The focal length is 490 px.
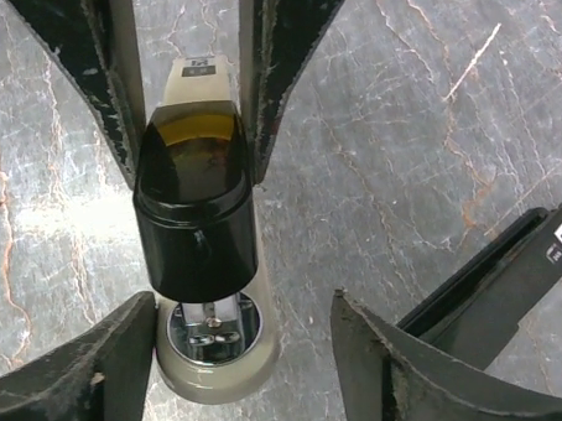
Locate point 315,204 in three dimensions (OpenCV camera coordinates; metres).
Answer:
(0.020, -0.003, 0.297)

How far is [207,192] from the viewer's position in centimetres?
10.1

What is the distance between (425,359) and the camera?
93mm

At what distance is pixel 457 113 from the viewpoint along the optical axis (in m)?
0.319

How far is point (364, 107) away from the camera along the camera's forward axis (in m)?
0.316

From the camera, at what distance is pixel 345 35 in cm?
32.8

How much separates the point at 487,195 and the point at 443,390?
0.254 m

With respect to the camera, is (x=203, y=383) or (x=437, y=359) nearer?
(x=437, y=359)

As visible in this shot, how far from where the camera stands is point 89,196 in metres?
0.290

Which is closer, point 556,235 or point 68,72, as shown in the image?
point 68,72

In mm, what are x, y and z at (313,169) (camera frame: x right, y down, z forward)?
(20, -25, 303)

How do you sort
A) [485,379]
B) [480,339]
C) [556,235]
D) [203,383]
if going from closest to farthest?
[485,379]
[203,383]
[480,339]
[556,235]

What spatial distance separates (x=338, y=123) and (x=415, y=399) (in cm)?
25.1

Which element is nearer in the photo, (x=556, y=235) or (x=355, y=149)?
(x=556, y=235)

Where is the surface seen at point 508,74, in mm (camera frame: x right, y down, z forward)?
(146, -87, 328)

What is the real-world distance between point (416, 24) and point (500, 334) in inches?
8.21

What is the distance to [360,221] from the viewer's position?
0.297 metres

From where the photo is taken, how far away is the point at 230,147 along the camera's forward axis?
11.7 centimetres

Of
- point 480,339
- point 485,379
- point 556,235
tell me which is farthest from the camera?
point 556,235

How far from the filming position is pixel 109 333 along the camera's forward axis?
0.347ft

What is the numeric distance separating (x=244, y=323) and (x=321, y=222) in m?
0.174

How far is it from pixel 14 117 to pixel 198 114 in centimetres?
22.5

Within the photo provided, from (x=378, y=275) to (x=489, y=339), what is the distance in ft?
0.247
